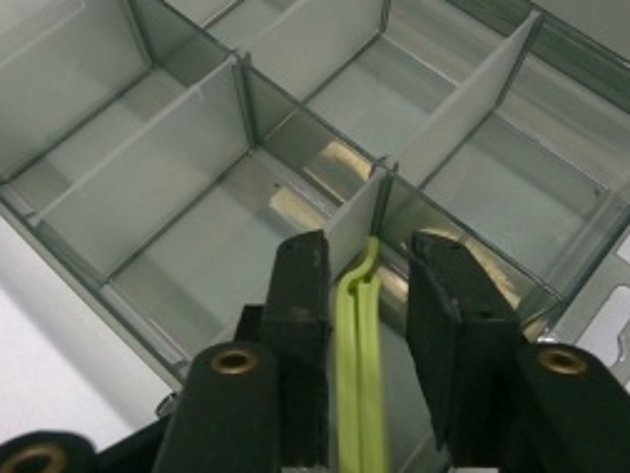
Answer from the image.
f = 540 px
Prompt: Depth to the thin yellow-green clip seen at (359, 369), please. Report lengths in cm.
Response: 13.4 centimetres

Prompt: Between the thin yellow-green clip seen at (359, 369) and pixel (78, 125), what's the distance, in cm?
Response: 11.9 centimetres

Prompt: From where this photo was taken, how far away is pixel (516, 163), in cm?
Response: 16.8 centimetres

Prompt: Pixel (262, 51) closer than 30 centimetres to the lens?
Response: Yes

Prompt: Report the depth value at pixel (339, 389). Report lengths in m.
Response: 0.131 metres

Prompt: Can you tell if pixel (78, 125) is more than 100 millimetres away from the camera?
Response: Yes

